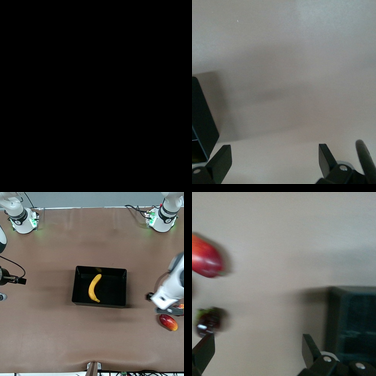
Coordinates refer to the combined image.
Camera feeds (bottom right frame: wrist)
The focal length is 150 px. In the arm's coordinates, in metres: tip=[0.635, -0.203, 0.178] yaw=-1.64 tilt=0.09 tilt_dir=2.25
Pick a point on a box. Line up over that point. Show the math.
Box: pixel (358, 318)
Going straight down, the gripper lands at: (268, 301)
Offset right in the image ≈ 0.203 m
Offset up in the image ≈ -0.042 m
Image right, in the arm's axes = (cos(yaw), sin(yaw)) = (cos(-1.64), sin(-1.64)) = (-0.069, -0.998)
Image up, in the arm's axes = (-sin(yaw), cos(yaw)) = (0.998, -0.069)
Move = offset right × image right + offset up × image up = 0.203 × (-0.069, -0.998) + (-0.042) × (0.998, -0.069) = (-0.056, -0.200) m
New position = tip + move = (0.635, -0.203) + (-0.056, -0.200) = (0.579, -0.403) m
Distance to move = √((-0.056)² + (-0.200)²) = 0.208 m
Lined up already (within 0.02 m)? 0.208 ≥ 0.02, so no
